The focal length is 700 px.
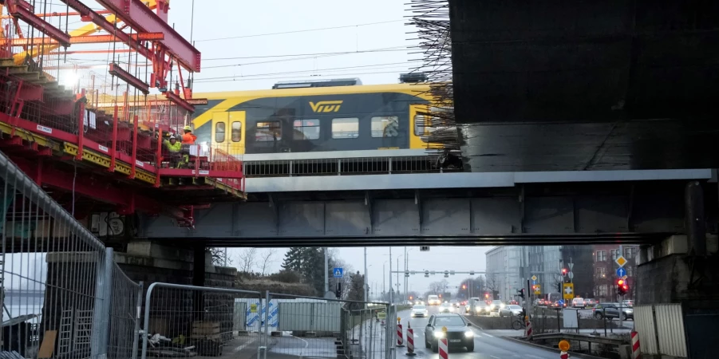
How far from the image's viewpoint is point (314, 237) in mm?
25198

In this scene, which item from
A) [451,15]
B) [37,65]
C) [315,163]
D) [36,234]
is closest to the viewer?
[36,234]

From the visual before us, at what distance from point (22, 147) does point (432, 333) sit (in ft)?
60.3

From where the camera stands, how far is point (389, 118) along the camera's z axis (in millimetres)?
25181

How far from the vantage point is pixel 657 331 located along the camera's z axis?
22.9m

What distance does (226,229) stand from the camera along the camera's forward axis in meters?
25.2

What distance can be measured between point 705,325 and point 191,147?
1577 cm

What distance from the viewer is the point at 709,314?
730 inches

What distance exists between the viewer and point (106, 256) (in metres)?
5.52

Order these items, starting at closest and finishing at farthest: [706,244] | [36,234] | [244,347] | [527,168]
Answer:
1. [36,234]
2. [244,347]
3. [527,168]
4. [706,244]

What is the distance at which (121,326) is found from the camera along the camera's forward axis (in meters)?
6.48

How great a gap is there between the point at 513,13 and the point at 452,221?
59.6 feet

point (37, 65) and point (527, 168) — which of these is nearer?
point (527, 168)

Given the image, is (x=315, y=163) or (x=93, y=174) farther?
(x=315, y=163)

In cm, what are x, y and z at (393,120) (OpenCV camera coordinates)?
(123, -213, 2512)

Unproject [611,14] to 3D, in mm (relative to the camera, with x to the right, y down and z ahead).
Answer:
(2269, -1482, 6314)

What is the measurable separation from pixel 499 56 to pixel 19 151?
12498 millimetres

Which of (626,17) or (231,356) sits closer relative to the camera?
(626,17)

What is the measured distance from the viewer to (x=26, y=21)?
1696cm

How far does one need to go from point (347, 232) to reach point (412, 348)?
5.78 metres

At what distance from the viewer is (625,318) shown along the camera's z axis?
58.9 meters

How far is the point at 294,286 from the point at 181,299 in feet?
203

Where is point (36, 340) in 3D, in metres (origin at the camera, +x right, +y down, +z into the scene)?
(-2.02, 1.00, 4.36)
